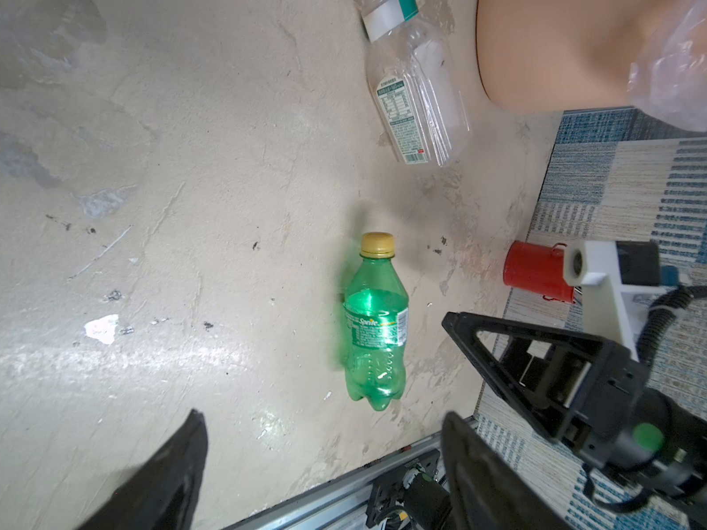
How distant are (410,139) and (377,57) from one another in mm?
70

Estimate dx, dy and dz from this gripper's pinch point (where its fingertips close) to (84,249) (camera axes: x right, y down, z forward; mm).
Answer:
(-138, -56, 54)

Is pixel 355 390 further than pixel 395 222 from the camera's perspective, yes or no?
No

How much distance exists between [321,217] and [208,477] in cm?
22.6

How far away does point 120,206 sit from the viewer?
0.156 m

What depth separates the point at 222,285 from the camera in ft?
0.692

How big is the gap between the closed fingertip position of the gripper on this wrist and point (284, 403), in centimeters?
21.1

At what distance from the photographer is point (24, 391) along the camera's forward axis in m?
0.144

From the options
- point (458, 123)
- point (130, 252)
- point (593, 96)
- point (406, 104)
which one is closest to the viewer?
point (130, 252)

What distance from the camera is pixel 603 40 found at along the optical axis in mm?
299

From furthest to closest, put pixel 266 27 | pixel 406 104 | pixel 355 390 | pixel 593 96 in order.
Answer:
pixel 593 96
pixel 355 390
pixel 406 104
pixel 266 27

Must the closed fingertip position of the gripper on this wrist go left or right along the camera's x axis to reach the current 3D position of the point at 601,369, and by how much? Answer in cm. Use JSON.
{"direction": "right", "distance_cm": 15.2}

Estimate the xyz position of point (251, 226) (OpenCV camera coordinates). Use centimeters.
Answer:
(-7.8, -2.8, 21.7)

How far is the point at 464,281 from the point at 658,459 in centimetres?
32.3

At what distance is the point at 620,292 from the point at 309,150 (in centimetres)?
24.7

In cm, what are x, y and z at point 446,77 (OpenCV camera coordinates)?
(7.6, -14.5, 24.9)

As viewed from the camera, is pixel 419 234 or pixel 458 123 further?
pixel 419 234

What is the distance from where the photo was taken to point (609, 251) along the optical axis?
23.7 centimetres

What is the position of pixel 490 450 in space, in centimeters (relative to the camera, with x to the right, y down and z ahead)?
(3.4, 4.4, 8.0)

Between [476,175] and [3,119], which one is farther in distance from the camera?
[476,175]

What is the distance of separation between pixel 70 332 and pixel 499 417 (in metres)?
0.806

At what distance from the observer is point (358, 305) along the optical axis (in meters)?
0.270

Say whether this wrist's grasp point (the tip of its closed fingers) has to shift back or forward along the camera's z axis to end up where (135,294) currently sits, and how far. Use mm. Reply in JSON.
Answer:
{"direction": "forward", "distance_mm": 77}

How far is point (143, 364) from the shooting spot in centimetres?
18.4

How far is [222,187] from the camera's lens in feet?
0.643

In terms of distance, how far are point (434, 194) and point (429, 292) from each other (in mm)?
131

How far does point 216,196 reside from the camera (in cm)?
19.4
